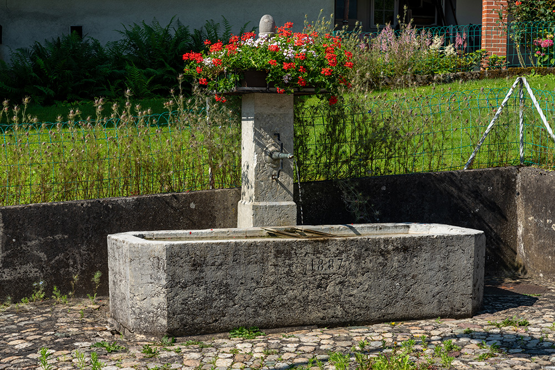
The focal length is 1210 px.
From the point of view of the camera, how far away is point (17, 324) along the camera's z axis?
10.1 meters

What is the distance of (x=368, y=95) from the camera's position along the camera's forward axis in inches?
564

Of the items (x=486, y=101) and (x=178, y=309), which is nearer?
(x=178, y=309)

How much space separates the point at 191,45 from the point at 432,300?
53.2 feet

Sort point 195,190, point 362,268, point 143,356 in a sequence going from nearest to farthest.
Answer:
point 143,356, point 362,268, point 195,190

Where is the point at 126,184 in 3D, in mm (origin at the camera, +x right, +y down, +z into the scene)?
(-1552, -6, 12453)

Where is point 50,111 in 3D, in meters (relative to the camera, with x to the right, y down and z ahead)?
(-3.90, -1.26, 20.83)

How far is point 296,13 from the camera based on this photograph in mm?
27297

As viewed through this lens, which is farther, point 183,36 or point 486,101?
point 183,36

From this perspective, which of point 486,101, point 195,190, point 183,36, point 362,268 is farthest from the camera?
point 183,36

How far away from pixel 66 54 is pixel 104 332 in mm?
15272

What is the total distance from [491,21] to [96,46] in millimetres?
8465

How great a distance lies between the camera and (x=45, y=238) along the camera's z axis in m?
11.3

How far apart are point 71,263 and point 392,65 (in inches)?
494

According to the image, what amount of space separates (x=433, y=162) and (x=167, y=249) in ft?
19.3

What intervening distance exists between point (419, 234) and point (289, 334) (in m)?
1.58

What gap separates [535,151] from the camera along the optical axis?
14.4 m

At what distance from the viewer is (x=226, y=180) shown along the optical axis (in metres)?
13.0

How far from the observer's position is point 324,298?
1002 cm

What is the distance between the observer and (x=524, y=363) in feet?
26.8

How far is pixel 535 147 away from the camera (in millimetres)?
14648

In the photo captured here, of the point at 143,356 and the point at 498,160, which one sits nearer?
the point at 143,356

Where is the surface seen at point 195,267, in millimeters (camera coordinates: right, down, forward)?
(-636, 638, 9336)
